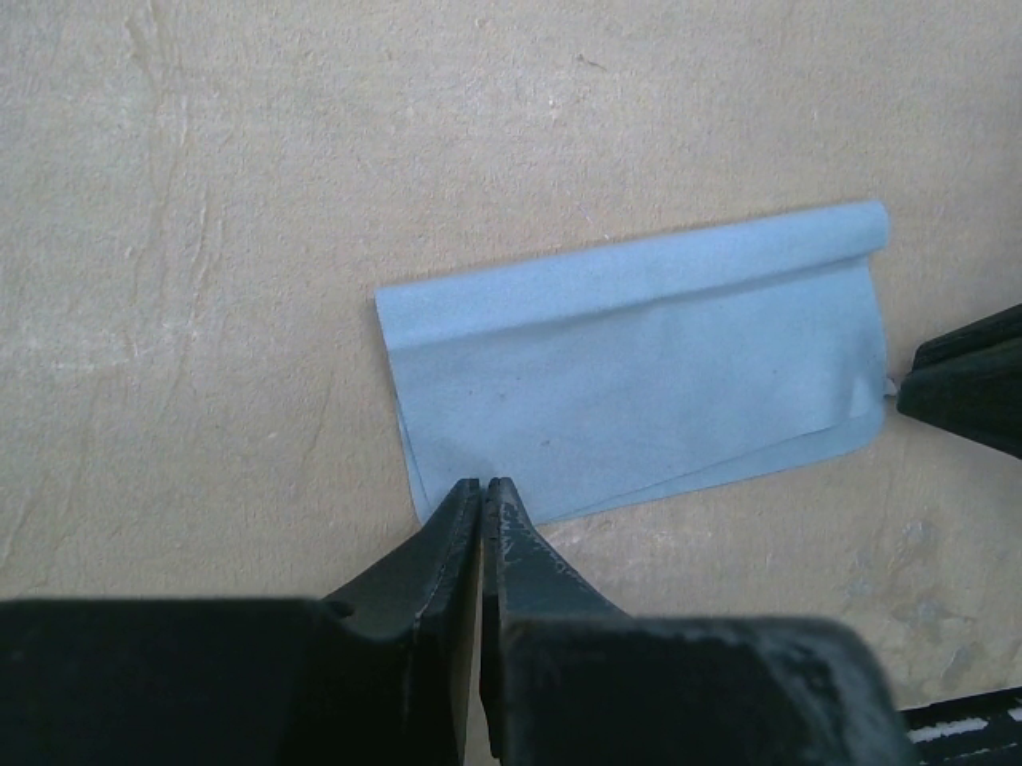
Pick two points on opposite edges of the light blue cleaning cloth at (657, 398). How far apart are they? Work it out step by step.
True size ≈ 6.7 cm
Edges: (628, 243), (675, 492)
Size in pixels = √((675 − 628)² + (492 − 243)²) = 253 px
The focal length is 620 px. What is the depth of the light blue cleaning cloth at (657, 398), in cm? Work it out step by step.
Depth = focal length × true size ÷ size in pixels = 620 × 6.7 ÷ 253 = 16.4 cm
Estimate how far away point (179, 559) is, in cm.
13.9
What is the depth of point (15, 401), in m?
0.13
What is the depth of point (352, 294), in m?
0.15
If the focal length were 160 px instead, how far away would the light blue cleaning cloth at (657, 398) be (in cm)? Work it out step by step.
Depth = focal length × true size ÷ size in pixels = 160 × 6.7 ÷ 253 = 4.2 cm
